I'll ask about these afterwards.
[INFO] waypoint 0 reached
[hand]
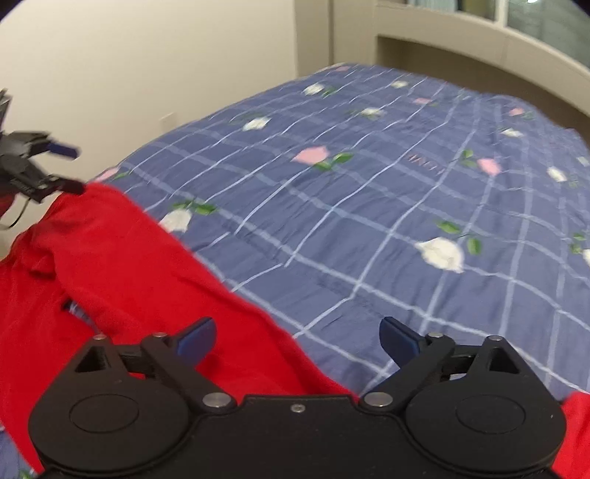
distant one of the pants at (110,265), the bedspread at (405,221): The bedspread
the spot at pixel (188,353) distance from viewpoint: 10.1cm
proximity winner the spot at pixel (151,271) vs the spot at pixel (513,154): The spot at pixel (151,271)
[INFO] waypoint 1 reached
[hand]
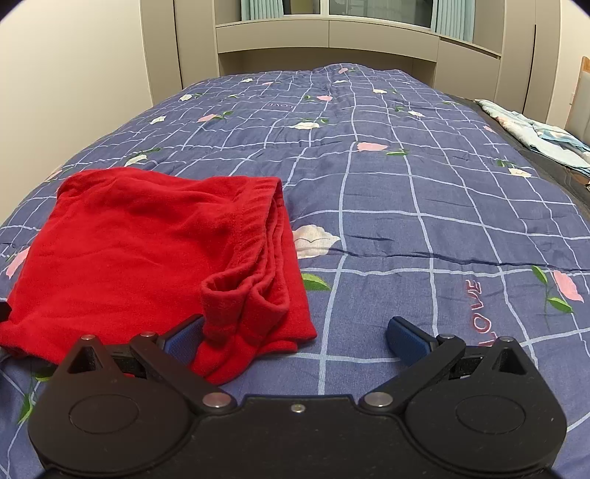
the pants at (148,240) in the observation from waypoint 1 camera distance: 18.7cm
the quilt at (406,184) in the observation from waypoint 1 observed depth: 24.9cm
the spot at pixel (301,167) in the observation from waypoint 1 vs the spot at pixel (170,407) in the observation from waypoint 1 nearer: The spot at pixel (170,407) in the observation from waypoint 1
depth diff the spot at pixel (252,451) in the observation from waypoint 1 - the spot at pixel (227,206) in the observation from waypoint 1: -13.9cm
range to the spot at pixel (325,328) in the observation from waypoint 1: 14.4cm
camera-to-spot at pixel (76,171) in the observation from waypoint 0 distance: 82.2cm
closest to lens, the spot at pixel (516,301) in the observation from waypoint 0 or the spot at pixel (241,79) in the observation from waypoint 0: The spot at pixel (516,301) in the observation from waypoint 0
